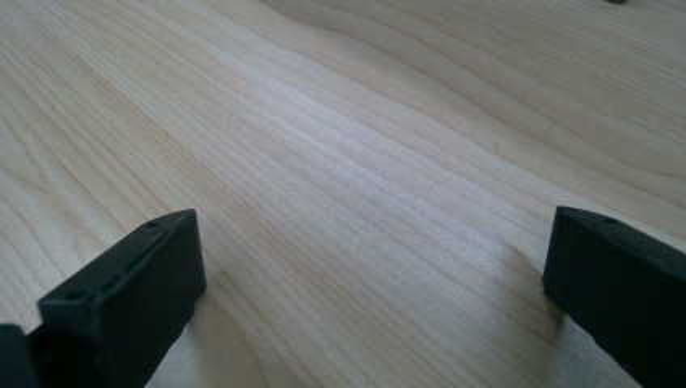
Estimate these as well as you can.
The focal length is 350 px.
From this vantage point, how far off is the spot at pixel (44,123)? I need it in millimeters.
120mm
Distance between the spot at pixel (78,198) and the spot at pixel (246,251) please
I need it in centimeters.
5.6cm
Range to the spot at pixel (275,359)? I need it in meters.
0.087m
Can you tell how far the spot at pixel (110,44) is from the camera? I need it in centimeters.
13.8cm
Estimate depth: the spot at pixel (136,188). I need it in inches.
4.3in
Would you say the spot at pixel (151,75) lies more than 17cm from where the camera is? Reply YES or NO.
NO
